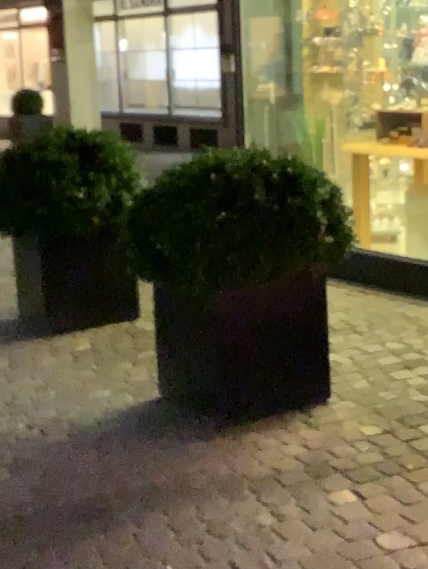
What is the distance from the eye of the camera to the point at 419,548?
2725 mm

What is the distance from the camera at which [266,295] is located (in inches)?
146

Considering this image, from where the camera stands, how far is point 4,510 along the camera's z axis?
3.18m

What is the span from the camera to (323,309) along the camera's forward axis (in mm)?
4990

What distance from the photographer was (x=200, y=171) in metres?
3.67

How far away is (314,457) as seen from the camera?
11.1ft

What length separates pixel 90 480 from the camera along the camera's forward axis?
11.0 feet

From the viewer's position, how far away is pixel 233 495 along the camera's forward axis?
3140mm

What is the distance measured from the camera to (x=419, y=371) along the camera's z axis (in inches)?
163
